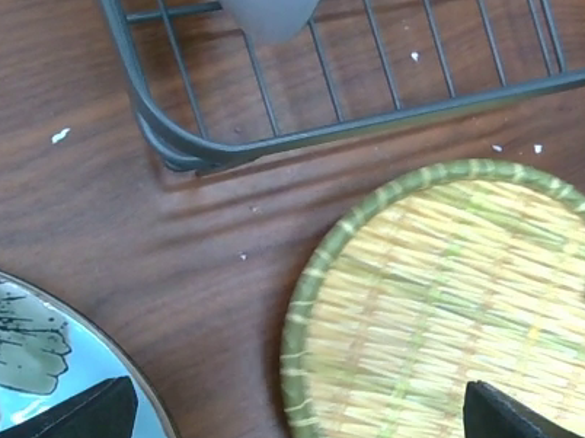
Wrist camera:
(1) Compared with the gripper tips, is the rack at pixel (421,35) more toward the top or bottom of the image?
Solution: top
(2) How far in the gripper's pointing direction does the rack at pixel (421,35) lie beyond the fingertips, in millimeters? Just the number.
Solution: 214
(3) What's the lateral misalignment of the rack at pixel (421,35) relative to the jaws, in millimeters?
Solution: right by 58
